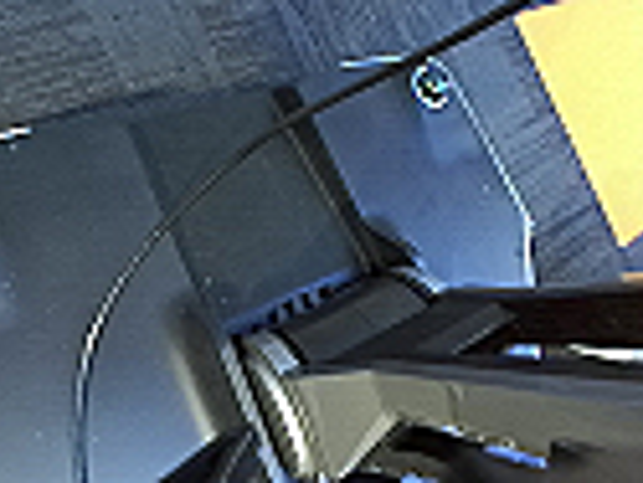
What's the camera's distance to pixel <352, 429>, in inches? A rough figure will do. ~11 in
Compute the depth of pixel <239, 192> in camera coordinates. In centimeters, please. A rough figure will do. ~49 cm
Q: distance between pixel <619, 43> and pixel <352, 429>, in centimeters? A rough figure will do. ~155 cm
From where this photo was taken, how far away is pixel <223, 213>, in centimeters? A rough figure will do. ~48 cm
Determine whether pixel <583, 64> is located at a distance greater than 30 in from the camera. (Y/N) Y
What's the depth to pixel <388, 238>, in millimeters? ~485 mm
